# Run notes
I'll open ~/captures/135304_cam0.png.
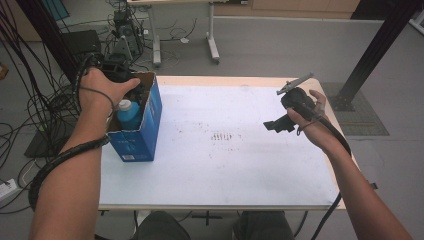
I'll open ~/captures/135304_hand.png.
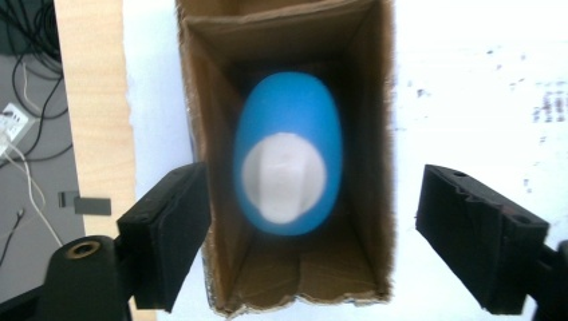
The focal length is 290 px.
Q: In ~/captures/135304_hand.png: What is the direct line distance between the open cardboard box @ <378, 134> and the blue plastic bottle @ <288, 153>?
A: Around 6.1 cm, point to point.
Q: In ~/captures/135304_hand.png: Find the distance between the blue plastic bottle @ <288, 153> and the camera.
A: Looks like 11.1 cm.
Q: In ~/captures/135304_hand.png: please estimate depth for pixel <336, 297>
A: Close to 13.7 cm.
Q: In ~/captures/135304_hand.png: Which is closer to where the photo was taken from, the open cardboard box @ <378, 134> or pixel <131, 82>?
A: The open cardboard box @ <378, 134> is in front.
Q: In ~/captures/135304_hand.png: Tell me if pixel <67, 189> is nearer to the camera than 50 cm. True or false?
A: False.
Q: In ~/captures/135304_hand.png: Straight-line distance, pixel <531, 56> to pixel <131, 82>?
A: They're about 40.2 cm apart.
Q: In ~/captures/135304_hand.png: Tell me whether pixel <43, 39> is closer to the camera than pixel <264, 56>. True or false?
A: False.
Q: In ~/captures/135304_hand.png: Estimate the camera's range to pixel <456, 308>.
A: Roughly 31.7 cm from the viewpoint.
